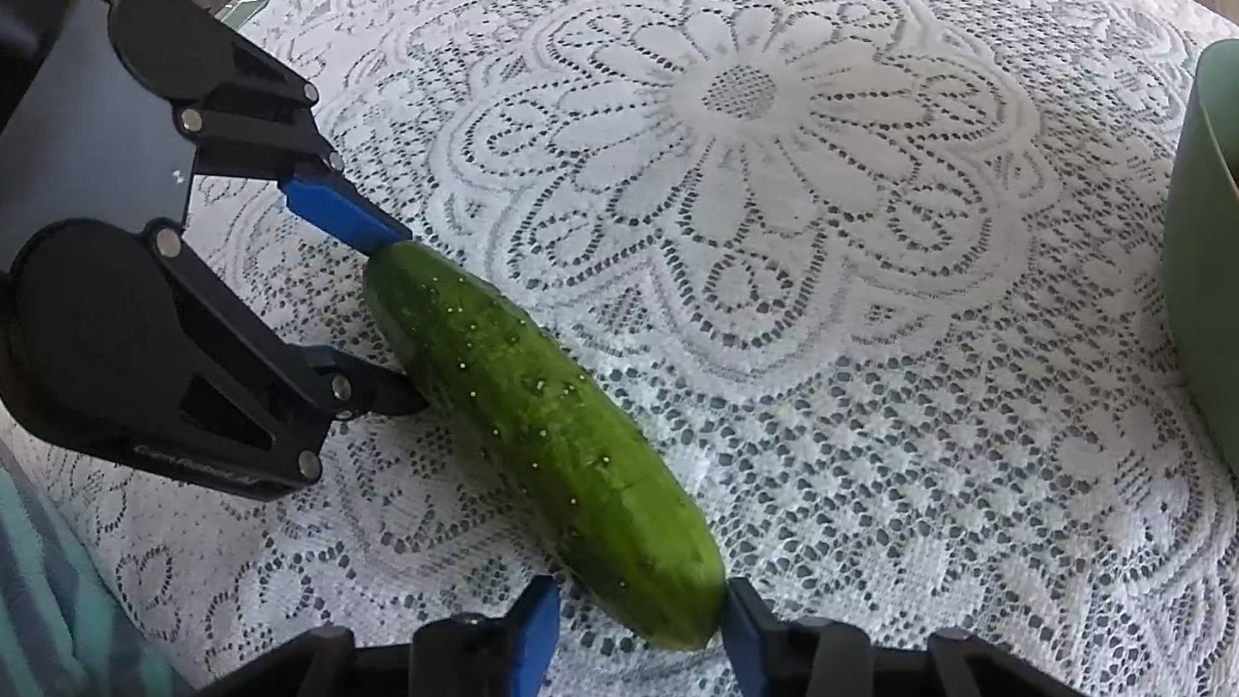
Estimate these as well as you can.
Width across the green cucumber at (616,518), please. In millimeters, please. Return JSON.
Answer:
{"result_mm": 30}
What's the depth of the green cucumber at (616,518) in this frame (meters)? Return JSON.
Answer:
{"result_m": 0.133}
